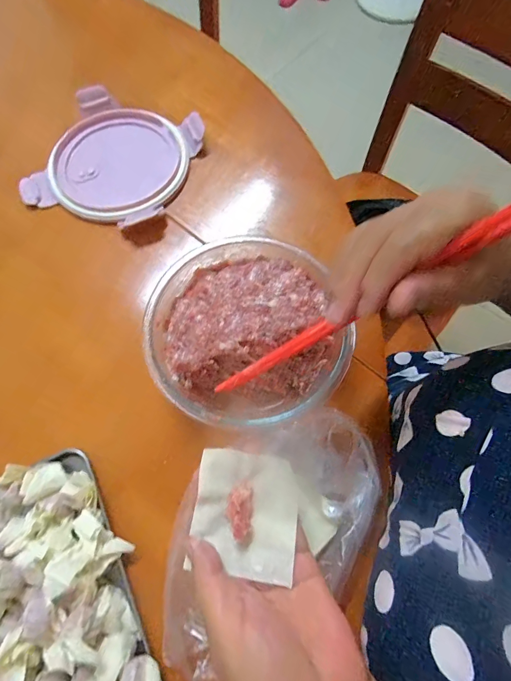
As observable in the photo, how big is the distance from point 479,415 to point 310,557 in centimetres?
14.4

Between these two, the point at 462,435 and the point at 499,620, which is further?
the point at 462,435

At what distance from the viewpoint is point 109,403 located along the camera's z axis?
0.551 metres

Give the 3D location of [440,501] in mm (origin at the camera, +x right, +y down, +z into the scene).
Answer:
(122, 106, 228)

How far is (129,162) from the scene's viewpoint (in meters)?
0.430

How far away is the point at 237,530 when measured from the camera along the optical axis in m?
0.221

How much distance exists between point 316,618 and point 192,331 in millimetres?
211

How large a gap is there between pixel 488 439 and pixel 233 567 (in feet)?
0.586

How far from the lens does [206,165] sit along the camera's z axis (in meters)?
0.432

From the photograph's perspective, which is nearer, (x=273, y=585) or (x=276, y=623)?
(x=276, y=623)

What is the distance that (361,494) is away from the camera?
0.274m

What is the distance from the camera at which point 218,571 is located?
206 mm

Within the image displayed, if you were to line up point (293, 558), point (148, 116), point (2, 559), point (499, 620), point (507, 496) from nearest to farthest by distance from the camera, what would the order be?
point (499, 620) < point (507, 496) < point (293, 558) < point (2, 559) < point (148, 116)

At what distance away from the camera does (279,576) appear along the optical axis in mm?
219

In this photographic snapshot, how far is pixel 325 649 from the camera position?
18.8cm

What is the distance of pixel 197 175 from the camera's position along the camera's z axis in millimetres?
428

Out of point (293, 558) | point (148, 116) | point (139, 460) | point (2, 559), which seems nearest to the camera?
point (293, 558)

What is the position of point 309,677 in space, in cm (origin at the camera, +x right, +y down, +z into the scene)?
(2.7, 17.2, 17.7)

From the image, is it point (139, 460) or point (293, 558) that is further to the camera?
point (139, 460)

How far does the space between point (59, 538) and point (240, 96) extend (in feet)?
1.710

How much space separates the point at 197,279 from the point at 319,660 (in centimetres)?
27.2

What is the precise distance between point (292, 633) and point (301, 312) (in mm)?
213

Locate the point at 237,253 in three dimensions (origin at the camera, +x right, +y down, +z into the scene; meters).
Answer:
(-0.017, -0.079, 0.314)
